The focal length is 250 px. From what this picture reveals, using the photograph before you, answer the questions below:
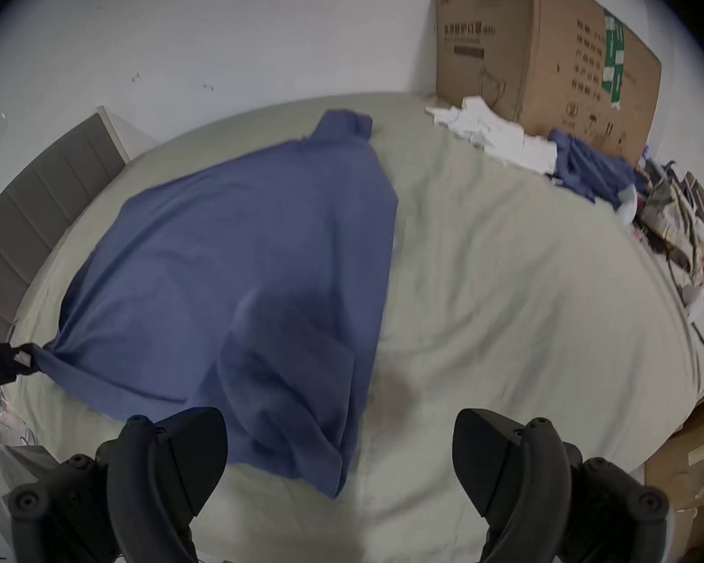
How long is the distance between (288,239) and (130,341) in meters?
0.217

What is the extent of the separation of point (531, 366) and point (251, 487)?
0.235m

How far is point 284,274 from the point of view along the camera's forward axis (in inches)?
9.21

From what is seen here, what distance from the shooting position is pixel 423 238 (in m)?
0.254

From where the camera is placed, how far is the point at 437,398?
15.8 cm

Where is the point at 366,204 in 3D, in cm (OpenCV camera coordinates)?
(1.7, -9.0, 28.4)

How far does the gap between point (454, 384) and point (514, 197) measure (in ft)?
0.951

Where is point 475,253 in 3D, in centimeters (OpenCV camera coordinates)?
(12.8, -3.0, 23.8)

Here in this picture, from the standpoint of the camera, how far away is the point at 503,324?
0.617 feet

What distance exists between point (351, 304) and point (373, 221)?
10.6 cm

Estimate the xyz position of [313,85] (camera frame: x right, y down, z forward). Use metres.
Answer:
(-0.138, -0.789, 0.798)

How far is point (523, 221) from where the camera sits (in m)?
0.269

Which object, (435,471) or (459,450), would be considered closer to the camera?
(459,450)

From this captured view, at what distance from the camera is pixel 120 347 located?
0.192m

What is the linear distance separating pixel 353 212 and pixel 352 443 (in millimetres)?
230

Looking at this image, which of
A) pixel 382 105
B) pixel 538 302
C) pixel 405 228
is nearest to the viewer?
pixel 538 302

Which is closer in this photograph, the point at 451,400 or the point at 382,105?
the point at 451,400

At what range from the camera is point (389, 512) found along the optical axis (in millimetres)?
112

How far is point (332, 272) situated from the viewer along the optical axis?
0.230 meters

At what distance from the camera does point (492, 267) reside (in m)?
0.226

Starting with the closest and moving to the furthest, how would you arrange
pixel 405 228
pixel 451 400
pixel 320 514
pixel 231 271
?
pixel 320 514
pixel 451 400
pixel 231 271
pixel 405 228

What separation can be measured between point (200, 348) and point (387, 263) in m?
0.191

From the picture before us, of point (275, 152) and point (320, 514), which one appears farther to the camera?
point (275, 152)
